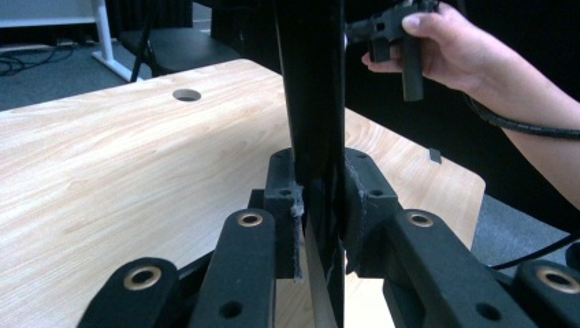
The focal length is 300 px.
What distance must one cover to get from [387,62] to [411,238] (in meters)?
0.350

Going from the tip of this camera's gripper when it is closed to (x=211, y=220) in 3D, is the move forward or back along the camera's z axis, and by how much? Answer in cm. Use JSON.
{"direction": "forward", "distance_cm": 22.5}

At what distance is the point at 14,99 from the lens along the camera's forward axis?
1.381 meters

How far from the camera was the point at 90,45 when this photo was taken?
1.960 metres

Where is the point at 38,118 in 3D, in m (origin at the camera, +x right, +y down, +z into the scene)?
(-0.351, -0.065, 0.411)

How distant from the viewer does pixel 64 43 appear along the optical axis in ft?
6.113

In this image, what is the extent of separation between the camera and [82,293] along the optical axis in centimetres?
25.1

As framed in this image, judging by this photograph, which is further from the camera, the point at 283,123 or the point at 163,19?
the point at 163,19

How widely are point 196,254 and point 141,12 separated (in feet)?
7.723

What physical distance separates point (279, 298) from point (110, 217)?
197 mm

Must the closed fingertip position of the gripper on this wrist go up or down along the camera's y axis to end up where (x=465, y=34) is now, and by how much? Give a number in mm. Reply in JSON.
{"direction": "up", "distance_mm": 143}

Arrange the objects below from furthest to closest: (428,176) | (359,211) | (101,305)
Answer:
(428,176), (359,211), (101,305)

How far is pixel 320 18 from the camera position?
0.070m

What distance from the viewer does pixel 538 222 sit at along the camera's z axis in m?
1.480

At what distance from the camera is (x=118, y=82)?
1.689 m

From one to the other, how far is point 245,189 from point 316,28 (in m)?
0.332

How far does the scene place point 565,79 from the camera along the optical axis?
0.911 metres

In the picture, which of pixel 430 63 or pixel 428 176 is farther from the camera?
pixel 428 176

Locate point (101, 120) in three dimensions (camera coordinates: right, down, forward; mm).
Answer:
(-279, -64, 437)

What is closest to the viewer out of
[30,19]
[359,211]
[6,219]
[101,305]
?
[101,305]

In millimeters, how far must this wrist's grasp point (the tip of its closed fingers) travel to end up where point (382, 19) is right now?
273

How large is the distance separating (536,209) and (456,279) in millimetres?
1513

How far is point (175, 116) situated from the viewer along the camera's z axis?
484mm

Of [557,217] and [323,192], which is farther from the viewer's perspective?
[557,217]

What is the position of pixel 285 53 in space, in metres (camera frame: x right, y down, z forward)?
(-0.001, -0.028, 0.076)

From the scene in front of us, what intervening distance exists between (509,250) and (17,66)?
2.623 metres

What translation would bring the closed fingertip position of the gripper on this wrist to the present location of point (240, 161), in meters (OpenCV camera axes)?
(-0.082, -0.011, 0.317)
